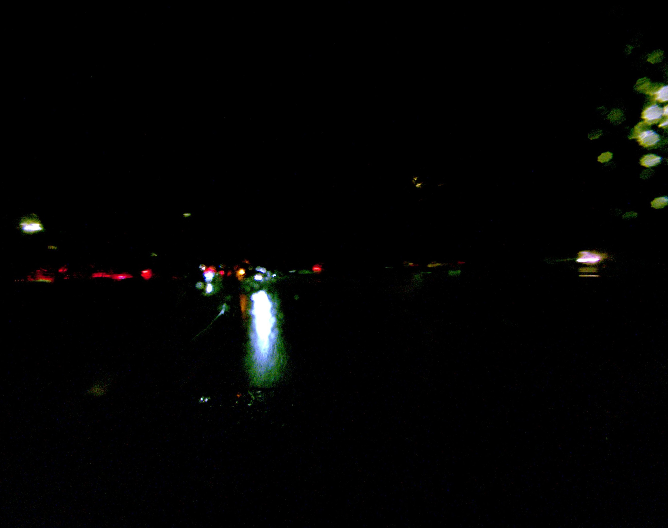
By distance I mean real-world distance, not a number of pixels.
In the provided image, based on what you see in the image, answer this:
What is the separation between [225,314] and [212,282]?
21.2 meters

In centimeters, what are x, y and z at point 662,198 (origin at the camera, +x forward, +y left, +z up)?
(3260, -4549, 947)

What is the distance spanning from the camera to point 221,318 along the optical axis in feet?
24.8

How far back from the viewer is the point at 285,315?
766 cm

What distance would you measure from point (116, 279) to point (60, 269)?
7.49 ft

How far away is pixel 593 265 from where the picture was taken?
24.6 m

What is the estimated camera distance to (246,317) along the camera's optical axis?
771 centimetres

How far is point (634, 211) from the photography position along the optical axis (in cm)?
3503

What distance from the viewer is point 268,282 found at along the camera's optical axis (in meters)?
16.1

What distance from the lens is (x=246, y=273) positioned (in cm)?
1625

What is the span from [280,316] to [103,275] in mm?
6356

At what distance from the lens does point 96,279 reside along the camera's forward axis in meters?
8.39

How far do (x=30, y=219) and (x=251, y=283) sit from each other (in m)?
10.1

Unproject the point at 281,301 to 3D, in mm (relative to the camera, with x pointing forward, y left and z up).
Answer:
(10594, 2419, -1581)

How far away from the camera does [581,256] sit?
2773 centimetres

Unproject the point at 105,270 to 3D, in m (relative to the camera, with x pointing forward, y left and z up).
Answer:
(7.86, 7.71, -0.14)

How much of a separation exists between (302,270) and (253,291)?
59.6ft
